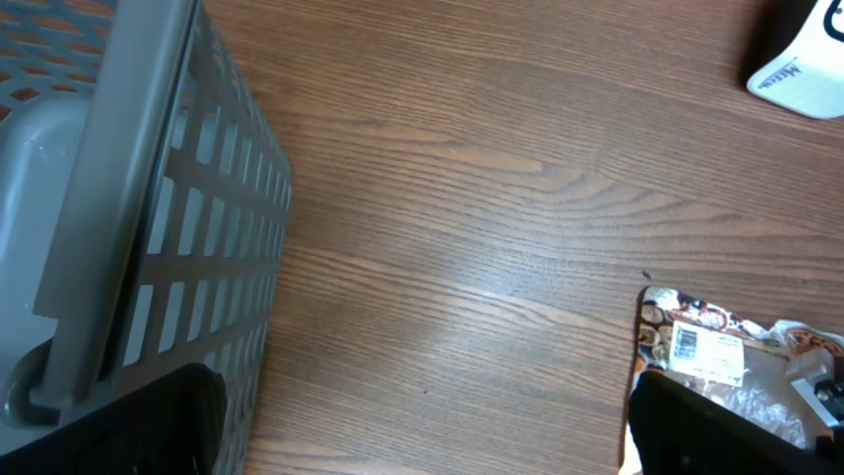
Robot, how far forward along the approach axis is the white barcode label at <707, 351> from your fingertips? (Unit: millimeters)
221

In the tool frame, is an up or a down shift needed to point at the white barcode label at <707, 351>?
down

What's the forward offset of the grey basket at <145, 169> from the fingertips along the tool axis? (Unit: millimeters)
33

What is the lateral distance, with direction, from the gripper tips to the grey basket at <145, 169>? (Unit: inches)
left 2.7

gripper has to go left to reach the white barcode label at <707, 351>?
no

